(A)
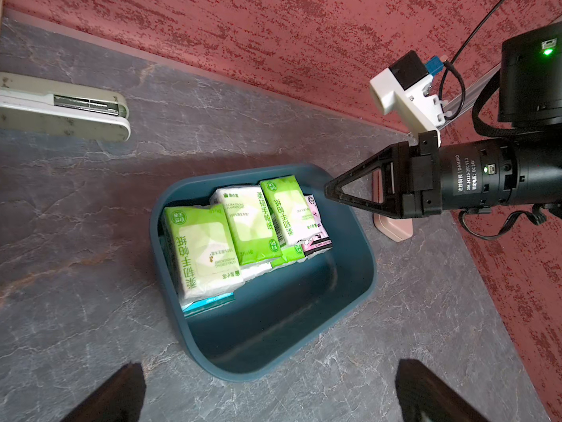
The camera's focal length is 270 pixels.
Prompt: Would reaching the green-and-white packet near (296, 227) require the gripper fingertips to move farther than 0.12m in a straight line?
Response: Yes

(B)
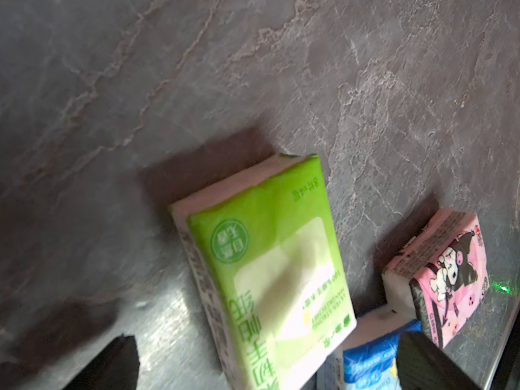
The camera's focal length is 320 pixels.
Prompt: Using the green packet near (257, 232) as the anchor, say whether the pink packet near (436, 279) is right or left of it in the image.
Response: Right

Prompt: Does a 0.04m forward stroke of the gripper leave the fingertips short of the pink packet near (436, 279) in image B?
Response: Yes

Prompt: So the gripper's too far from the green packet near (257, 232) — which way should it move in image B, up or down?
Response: Up

